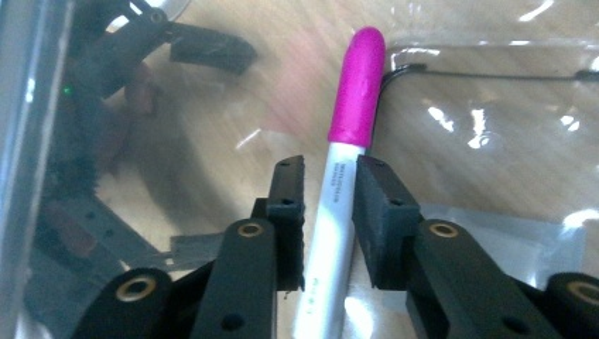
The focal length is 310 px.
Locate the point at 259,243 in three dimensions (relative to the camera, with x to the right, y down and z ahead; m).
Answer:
(-0.009, 0.016, 0.068)

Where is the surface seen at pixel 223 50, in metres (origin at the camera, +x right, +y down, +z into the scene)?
(-0.045, -0.072, 0.185)

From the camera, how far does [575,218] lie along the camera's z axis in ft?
0.408

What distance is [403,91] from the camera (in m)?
0.148

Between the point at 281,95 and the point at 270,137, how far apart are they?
0.96 inches

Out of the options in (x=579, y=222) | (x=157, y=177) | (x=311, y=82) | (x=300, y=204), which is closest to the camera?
(x=300, y=204)

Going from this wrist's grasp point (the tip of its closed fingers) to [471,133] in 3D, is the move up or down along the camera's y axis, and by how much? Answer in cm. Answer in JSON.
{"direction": "up", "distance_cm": 2.3}

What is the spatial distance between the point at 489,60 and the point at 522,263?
0.295 ft

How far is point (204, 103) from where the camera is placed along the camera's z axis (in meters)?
0.188

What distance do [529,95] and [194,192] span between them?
0.588ft

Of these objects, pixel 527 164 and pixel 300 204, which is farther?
pixel 527 164

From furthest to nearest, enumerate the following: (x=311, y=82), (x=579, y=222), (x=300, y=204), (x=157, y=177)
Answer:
1. (x=157, y=177)
2. (x=311, y=82)
3. (x=579, y=222)
4. (x=300, y=204)

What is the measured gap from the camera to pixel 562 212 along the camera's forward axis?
126 mm

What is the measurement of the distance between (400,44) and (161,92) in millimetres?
146

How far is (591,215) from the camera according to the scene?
0.123 metres

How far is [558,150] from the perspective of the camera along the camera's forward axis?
0.127m

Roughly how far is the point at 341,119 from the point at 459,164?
5.9cm

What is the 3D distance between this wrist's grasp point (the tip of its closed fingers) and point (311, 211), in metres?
0.052

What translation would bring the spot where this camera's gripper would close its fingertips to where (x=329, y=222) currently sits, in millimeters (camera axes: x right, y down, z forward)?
(4, 15, 15)

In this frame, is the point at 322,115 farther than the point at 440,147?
Yes

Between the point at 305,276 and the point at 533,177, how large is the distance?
0.105 meters

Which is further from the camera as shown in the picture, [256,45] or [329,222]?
[256,45]

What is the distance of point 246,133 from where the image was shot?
17.8 centimetres

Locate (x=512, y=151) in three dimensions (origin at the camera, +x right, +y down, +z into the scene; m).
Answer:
(0.093, -0.008, 0.133)

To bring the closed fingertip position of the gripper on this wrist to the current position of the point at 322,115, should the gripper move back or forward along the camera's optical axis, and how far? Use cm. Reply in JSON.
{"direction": "forward", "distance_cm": 5.0}

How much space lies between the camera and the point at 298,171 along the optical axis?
0.095m

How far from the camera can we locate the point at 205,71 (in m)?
0.189
